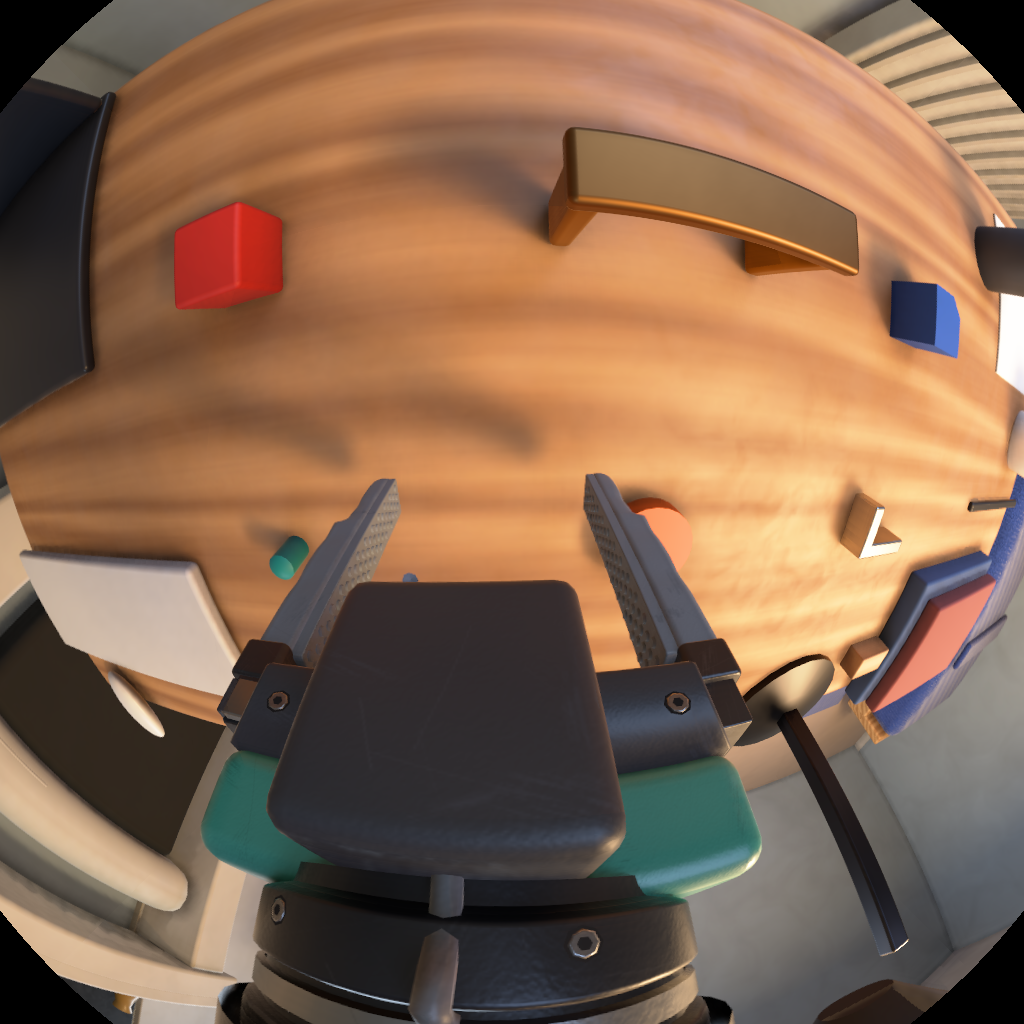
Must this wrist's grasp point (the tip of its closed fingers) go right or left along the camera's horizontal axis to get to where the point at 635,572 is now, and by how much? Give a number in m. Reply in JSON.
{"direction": "right", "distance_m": 0.043}

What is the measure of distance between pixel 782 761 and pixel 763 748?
0.569 meters

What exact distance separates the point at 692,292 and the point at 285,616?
206 millimetres

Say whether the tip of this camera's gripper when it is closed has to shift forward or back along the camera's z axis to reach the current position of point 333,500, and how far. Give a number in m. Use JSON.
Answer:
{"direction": "forward", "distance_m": 0.026}

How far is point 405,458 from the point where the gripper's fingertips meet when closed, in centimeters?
5.0

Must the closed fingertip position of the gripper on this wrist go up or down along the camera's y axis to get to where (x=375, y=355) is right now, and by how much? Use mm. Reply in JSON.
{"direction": "up", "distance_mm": 64}

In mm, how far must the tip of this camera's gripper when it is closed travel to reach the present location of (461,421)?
39

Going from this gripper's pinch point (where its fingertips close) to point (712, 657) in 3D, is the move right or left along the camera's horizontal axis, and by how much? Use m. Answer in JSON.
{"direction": "right", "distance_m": 0.052}

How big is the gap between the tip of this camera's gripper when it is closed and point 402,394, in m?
0.063

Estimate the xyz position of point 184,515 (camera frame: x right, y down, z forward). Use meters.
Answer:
(-0.215, 0.002, 0.193)

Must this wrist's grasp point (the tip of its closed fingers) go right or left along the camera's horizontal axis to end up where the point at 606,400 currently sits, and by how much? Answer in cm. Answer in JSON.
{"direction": "right", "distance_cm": 5.4}

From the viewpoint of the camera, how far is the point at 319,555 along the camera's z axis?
0.110 metres

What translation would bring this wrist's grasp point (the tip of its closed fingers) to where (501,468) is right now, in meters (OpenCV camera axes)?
(0.004, -0.013, 0.022)

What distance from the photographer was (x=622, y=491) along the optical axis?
0.198 m

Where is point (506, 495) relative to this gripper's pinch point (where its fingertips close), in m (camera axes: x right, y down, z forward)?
(0.006, 0.000, 0.028)

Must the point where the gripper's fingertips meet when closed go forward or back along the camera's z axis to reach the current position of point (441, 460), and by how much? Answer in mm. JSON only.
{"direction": "forward", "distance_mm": 19}

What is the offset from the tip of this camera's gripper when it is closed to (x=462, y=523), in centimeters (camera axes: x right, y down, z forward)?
(-1.7, 1.4, 3.4)

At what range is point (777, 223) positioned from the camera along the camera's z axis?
81 mm

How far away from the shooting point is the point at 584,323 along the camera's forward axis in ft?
0.527

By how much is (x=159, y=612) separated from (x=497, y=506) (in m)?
0.282
